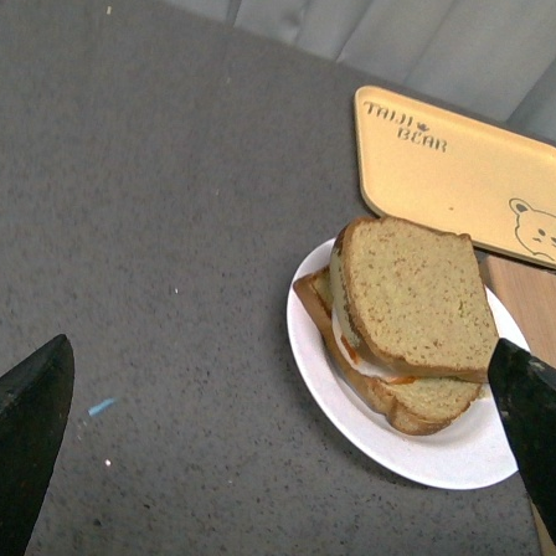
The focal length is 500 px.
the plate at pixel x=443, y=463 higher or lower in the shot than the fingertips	lower
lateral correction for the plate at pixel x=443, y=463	right
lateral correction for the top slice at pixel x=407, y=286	right
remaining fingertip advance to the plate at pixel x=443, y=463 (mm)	125
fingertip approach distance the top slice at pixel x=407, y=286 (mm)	196
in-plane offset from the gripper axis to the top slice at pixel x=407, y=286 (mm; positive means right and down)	[106, 107]
